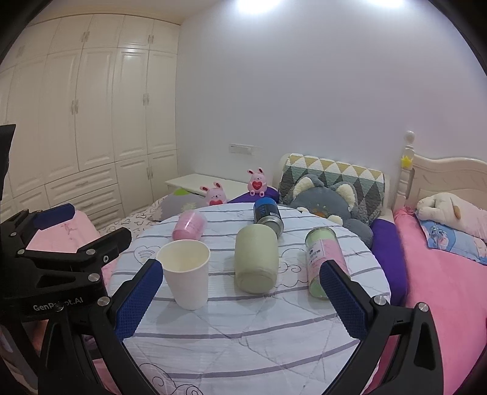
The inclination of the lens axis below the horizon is 20°.
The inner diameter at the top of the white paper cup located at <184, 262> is 0.067 m.
